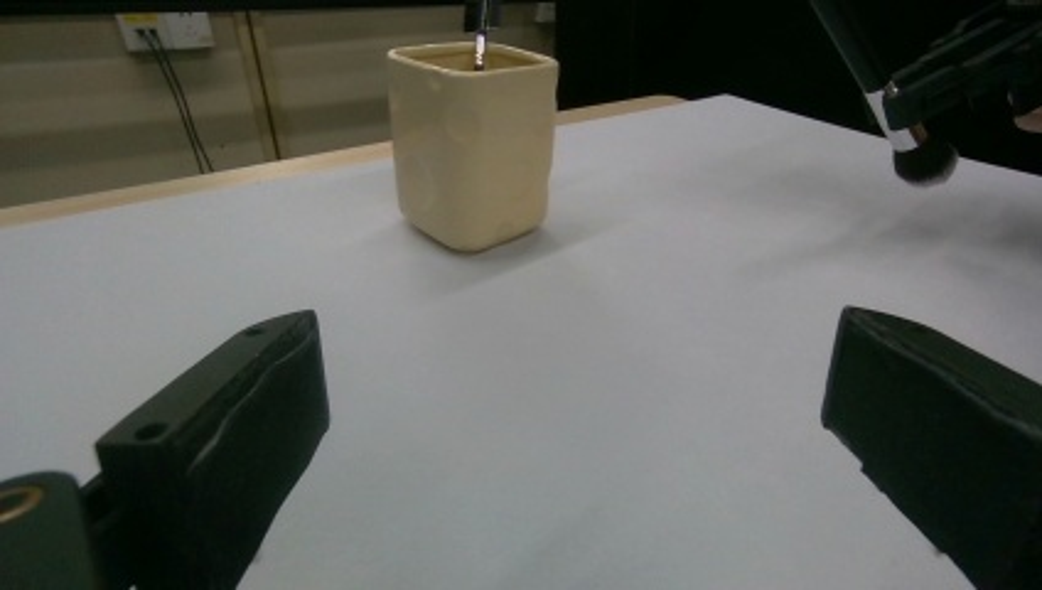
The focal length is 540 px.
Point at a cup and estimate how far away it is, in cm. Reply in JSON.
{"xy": [475, 138], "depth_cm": 28.7}
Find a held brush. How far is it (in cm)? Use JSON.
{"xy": [922, 161], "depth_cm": 34.6}
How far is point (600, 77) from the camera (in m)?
1.493
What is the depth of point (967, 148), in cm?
86.9
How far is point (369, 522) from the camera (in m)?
0.181
